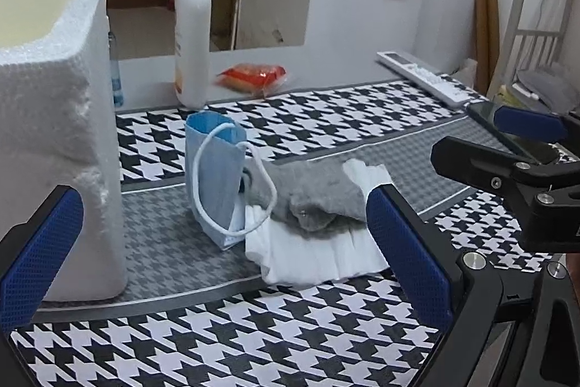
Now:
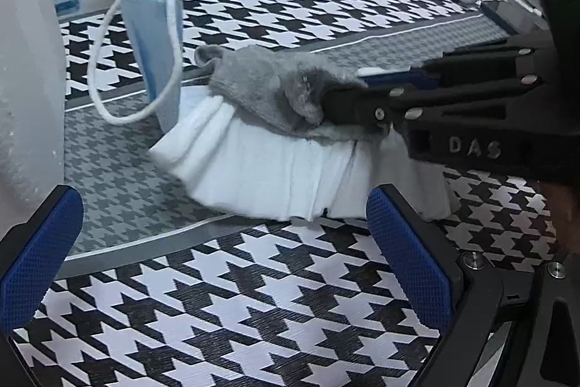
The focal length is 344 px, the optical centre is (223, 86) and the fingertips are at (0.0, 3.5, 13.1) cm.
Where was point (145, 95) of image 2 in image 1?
[185, 187]
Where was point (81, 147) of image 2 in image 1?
[136, 223]
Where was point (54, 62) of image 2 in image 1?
[116, 155]
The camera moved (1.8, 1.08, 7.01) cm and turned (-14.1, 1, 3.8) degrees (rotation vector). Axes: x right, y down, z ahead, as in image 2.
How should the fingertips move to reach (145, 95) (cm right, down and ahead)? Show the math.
Match in image 1: (185, 187)
Lens distortion: small
Without the rotation = (185, 187) rotated by (14.1, -1, -3.8) degrees = (184, 102)
Parallax in x = 184 - 145 = 39 px
Pixels from centre = 184 - 223 = -39 px
Depth = (focal length * move right - pixels from centre * move ahead) / parallax = (344 * 1.8 - (-39) * 7.01) / 39 = (619.2 - (-273.39)) / 39 = 892.59 / 39 = 22.9 cm
Right of the camera = (x - centre x) * depth / focal length = (145 - 223) * 22.9 / 344 = -5.2 cm
Down from the camera = (y - centre y) * depth / focal length = (95 - 86) * 22.9 / 344 = 0.6 cm
From the fingertips = (right, down, depth) - fingertips = (-5.2, 0.6, 22.9) - (0.0, 3.5, 13.1) = (-5.2, -2.9, 9.8) cm
Between the fingers? no
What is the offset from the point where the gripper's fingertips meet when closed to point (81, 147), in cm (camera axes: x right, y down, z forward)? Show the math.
Match in image 1: (136, 223)
Lens distortion: significant, but it mostly cancels in the depth
Without the rotation = (136, 223) rotated by (14.1, -1, -3.8) degrees = (141, 138)
Parallax in x = 141 - 81 = 60 px
Pixels from centre = 141 - 223 = -82 px
Depth = (focal length * move right - pixels from centre * move ahead) / parallax = (344 * 1.8 - (-82) * 7.01) / 60 = (619.2 - (-574.82)) / 60 = 1194.02 / 60 = 19.9 cm
Right of the camera ≈ -8.8 cm
Down from the camera ≈ 3.8 cm
From the fingertips = (right, down, depth) - fingertips = (-8.8, 3.8, 19.9) - (0.0, 3.5, 13.1) = (-8.8, 0.3, 6.8) cm
Between the fingers? no
